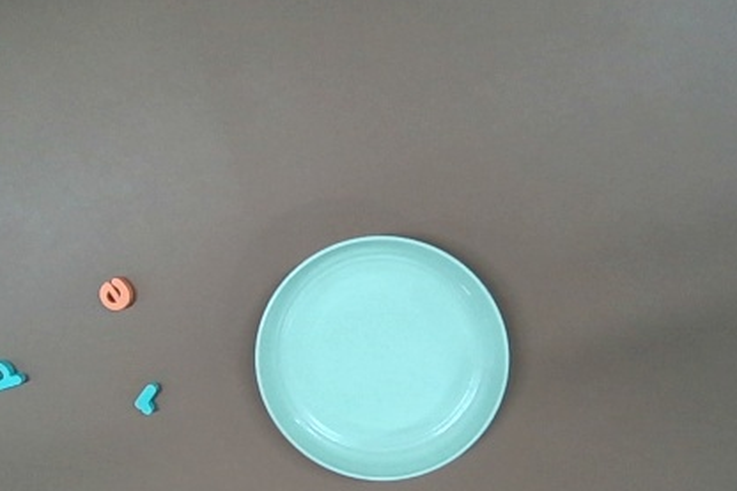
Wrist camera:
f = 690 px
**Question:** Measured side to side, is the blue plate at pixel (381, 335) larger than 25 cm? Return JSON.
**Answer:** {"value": false}

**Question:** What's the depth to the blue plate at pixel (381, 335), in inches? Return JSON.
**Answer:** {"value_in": 21.9}

